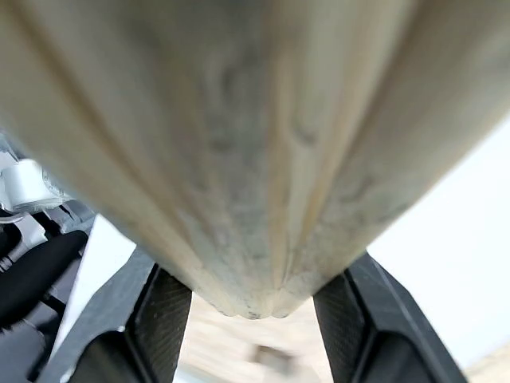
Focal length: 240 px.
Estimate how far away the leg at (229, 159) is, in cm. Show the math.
Actual size ≈ 6.9 cm
Endpoints: (35, 159), (461, 159)
Size in the image = 461 - 35 = 426 px
Distance from the camera = focal length * actual size / size in the image = 240 * 6.9 / 426 = 3.9 cm
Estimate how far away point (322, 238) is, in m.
0.054
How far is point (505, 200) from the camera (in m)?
0.232
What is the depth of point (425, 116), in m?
0.033
